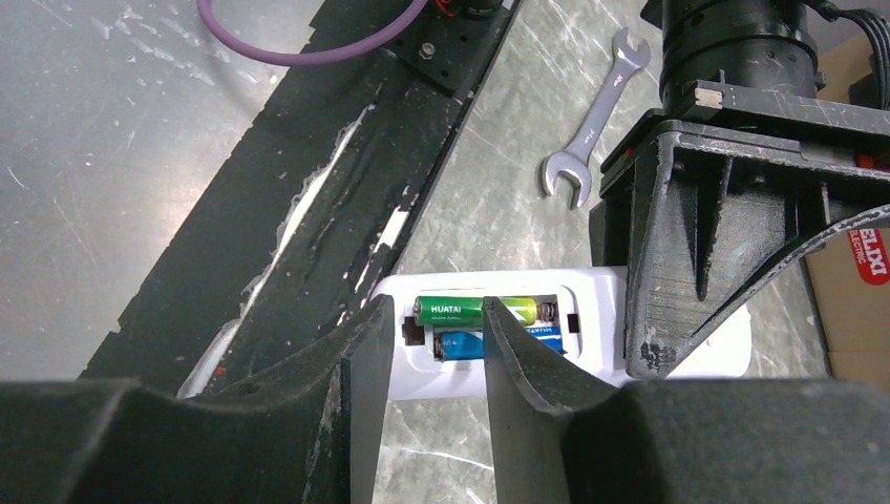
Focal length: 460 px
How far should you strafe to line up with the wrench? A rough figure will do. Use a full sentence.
Compared with the fingertips, the wrench sits off to the side by 101 millimetres to the right.
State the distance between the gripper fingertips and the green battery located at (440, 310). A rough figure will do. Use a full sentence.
The distance from the fingertips to the green battery located at (440, 310) is 6 millimetres.
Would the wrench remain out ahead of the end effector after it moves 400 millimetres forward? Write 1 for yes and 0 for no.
0
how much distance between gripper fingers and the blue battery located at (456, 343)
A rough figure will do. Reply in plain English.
Straight-line range from the fingertips to the blue battery located at (456, 343): 17 millimetres.
